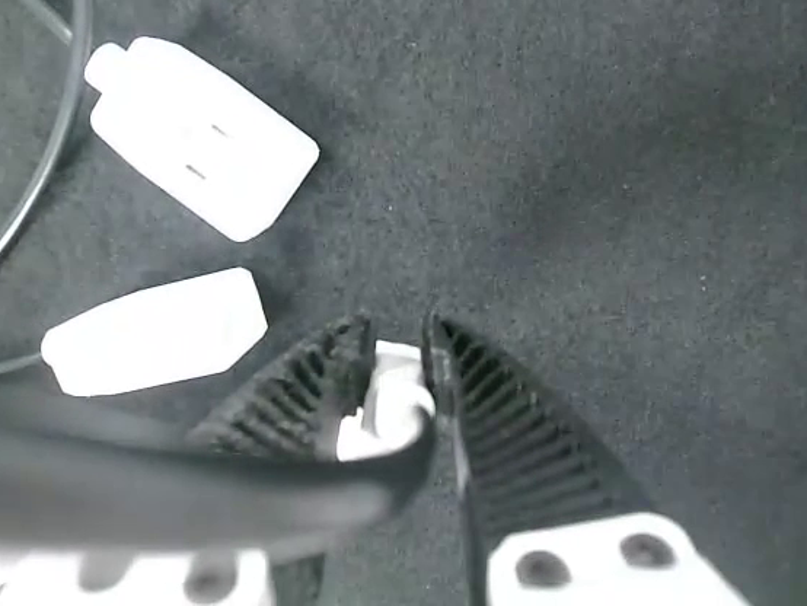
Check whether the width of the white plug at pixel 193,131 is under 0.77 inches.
No

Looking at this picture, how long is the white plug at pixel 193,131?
The physical length of the white plug at pixel 193,131 comes to roughly 2.4 inches.

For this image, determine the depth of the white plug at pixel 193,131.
The range from the camera to the white plug at pixel 193,131 is 6.4 inches.

